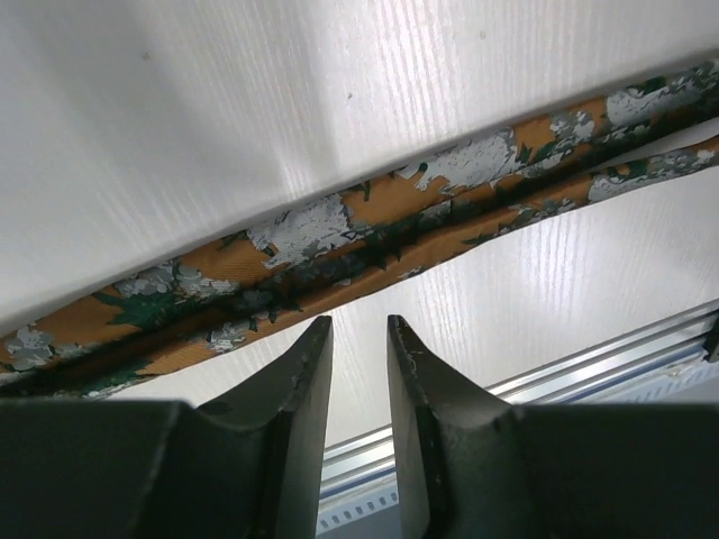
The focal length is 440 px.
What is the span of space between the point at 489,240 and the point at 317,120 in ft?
0.367

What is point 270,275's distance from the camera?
19.6 cm

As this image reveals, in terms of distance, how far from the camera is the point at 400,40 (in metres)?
0.153

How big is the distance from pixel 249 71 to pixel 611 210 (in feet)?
0.661

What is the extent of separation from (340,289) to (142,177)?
0.093m

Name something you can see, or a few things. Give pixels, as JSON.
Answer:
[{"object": "tie", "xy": [336, 241]}]

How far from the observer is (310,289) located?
0.670 ft

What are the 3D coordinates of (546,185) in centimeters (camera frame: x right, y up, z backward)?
(8.8, 4.3, -20.6)

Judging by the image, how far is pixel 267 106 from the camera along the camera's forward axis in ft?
0.508

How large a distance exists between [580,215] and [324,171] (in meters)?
0.146

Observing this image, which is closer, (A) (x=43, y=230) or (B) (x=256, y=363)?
(A) (x=43, y=230)

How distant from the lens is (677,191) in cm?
24.2

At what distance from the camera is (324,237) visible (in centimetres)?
19.2

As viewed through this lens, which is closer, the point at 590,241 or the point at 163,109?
the point at 163,109

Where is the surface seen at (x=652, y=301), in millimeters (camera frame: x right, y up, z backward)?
(209, -18, -308)

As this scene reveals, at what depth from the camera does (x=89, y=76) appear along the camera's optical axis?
135mm

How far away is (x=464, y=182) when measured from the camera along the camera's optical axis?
192mm

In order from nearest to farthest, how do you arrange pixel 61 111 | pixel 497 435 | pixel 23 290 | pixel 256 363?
pixel 497 435 < pixel 61 111 < pixel 23 290 < pixel 256 363
